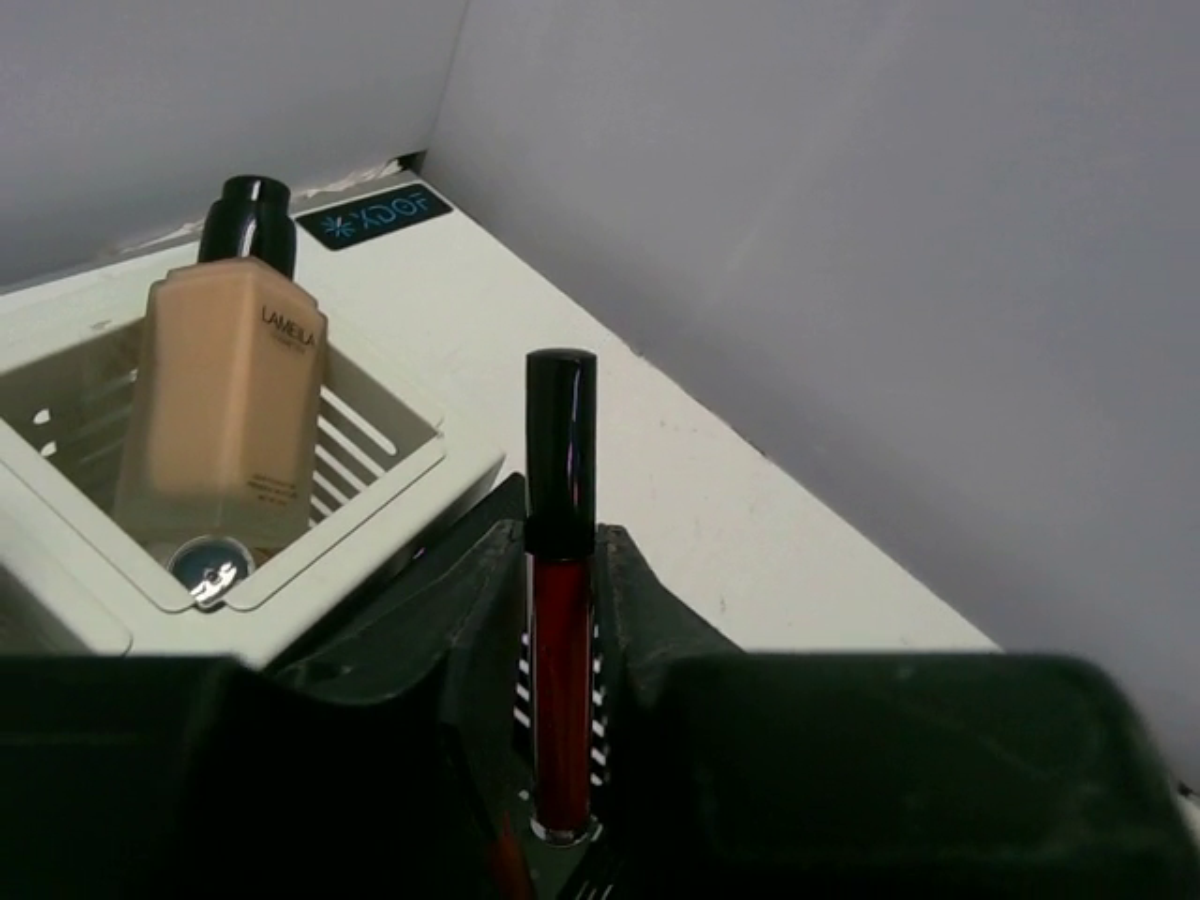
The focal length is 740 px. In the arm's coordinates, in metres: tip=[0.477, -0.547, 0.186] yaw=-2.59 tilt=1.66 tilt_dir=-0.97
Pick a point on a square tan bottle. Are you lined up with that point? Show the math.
Square tan bottle: pixel (218, 458)
Going straight down, the gripper lands at: (559, 539)
Error right in the image ≈ -0.072 m
Error up in the image ≈ 0.023 m
Image right, in the arm's axes = (cos(yaw), sin(yaw)) = (cos(-2.59), sin(-2.59)) = (-0.852, -0.524)
Image up, in the arm's axes = (-sin(yaw), cos(yaw)) = (0.524, -0.852)
Move = error right × image right + error up × image up = -0.072 × (-0.852, -0.524) + 0.023 × (0.524, -0.852) = (0.073, 0.018) m
Goal = tip + move = (0.477, -0.547) + (0.073, 0.018) = (0.550, -0.529) m
Length of the move = √(0.073² + 0.018²) = 0.075 m
Lined up (within 0.02 m)? 0.075 ≥ 0.02, so no
